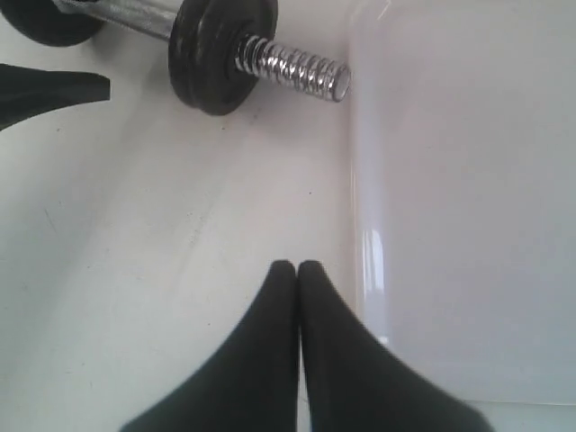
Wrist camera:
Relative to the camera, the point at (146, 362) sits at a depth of 296 mm.
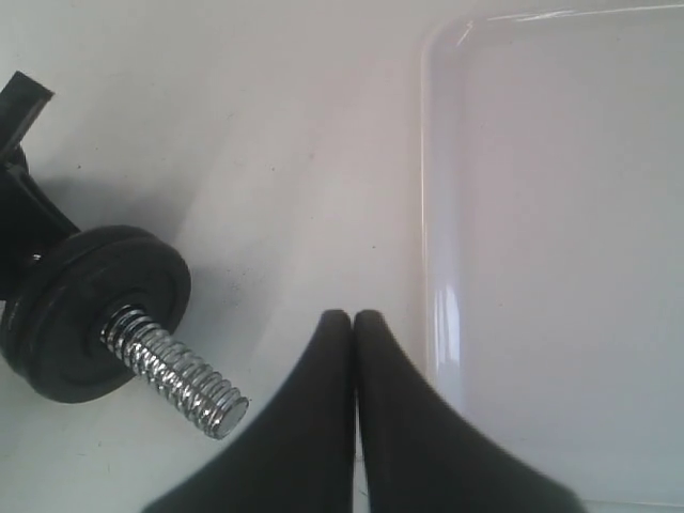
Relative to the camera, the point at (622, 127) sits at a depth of 304 mm.
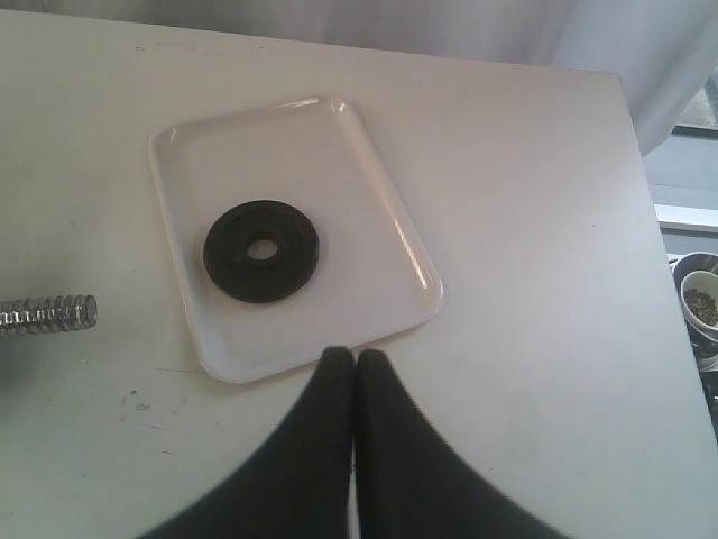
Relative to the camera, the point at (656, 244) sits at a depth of 512 mm.
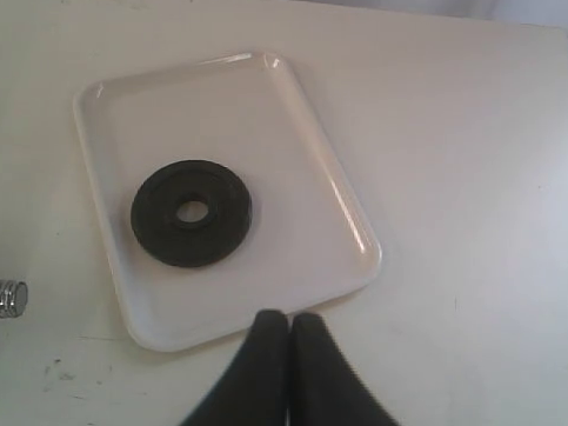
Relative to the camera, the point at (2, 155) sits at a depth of 508 mm.
